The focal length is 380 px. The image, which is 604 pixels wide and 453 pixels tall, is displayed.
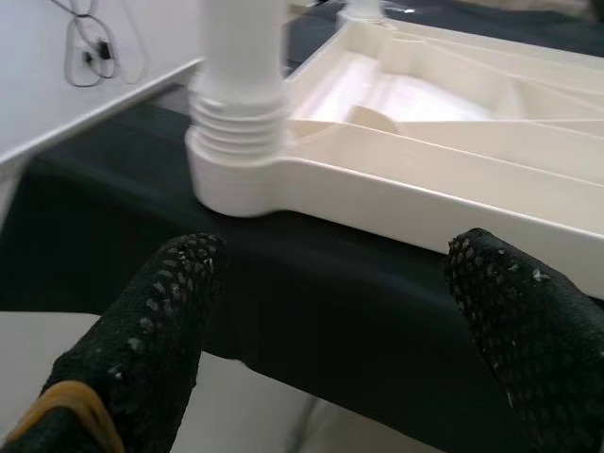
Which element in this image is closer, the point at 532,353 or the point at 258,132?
the point at 532,353

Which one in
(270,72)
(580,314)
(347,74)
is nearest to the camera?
(580,314)

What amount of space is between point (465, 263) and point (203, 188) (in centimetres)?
14.7

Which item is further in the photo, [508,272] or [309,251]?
[309,251]

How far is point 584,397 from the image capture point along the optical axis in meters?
0.058

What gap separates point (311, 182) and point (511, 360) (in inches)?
5.54

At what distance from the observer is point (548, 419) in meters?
0.064

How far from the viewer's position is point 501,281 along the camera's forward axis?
0.077 metres

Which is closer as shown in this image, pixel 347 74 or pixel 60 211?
pixel 60 211

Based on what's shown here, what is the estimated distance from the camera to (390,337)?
194mm

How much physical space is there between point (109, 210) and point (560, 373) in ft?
0.740

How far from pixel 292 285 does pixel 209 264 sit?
114 mm

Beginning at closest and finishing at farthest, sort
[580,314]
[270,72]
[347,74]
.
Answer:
[580,314] → [270,72] → [347,74]

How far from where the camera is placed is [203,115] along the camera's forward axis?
0.181m

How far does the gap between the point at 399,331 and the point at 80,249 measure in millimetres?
203

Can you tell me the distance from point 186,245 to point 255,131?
107 mm

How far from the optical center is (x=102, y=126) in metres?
0.263

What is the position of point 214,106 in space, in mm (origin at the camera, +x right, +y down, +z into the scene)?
(-41, -55, 175)

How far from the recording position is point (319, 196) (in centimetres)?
20.6

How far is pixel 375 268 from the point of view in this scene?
7.79 inches

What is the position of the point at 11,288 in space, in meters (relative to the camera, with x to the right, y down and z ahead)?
(-0.217, 0.047, 0.278)

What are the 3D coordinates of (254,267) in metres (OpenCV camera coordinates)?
(-0.026, 0.023, 0.203)

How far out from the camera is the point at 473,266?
8.7 centimetres
